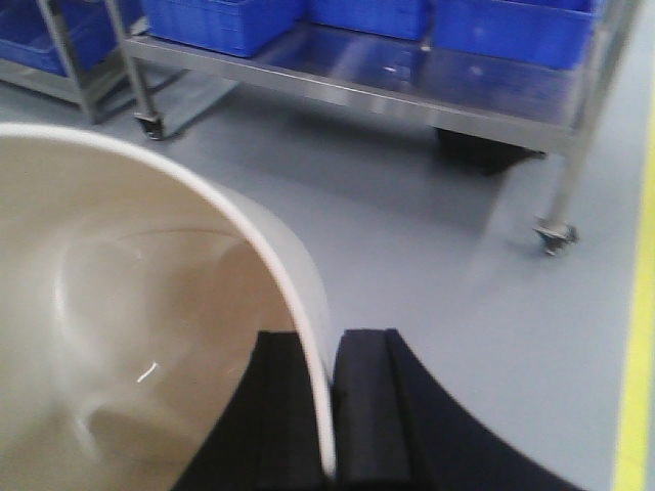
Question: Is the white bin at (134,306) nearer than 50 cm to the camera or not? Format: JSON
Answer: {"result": true}

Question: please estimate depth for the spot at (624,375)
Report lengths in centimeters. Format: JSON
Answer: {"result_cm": 113.6}

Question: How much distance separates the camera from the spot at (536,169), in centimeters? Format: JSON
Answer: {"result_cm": 167.5}

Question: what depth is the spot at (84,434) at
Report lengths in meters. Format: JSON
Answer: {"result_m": 0.190}

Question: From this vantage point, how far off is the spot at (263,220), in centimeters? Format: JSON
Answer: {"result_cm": 13.0}

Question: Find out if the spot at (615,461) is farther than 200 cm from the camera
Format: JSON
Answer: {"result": false}

